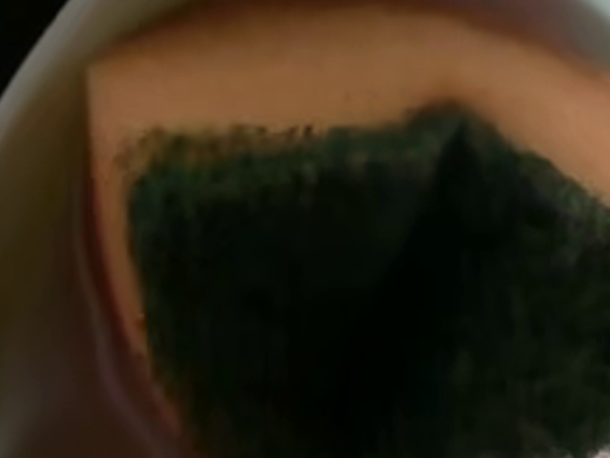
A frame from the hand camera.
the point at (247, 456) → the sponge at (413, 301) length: 2 cm.
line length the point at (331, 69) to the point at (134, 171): 2 cm.
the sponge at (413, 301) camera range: 8 cm.
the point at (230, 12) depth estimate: 8 cm.
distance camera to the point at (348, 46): 8 cm.
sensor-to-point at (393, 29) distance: 8 cm.
